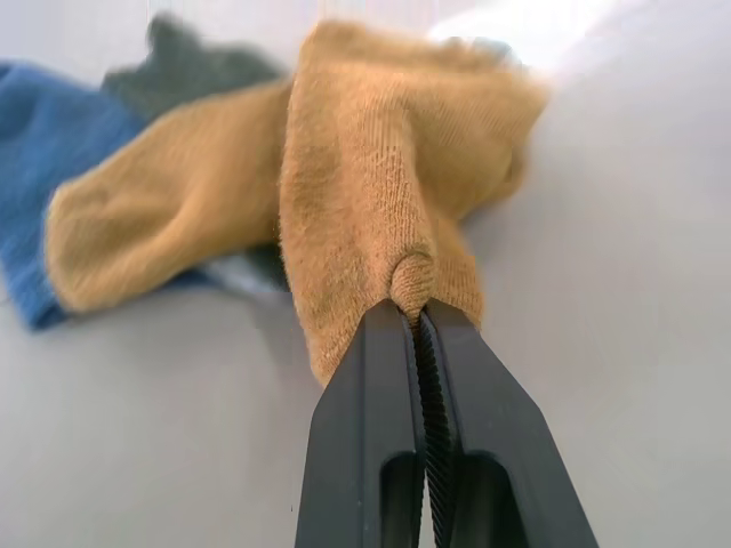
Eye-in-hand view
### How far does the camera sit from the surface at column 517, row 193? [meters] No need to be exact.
About 0.18 m.

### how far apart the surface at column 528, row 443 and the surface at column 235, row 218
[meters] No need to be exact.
Looks like 0.11 m.

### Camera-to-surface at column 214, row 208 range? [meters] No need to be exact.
Its depth is about 0.14 m.

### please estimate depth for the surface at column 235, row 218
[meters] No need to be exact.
Roughly 0.14 m.

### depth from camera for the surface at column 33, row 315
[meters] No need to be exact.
Depth: 0.16 m.

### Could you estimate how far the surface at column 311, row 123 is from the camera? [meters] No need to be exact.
The camera is 0.13 m from the surface at column 311, row 123.

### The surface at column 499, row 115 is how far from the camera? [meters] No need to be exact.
It's 0.14 m away.

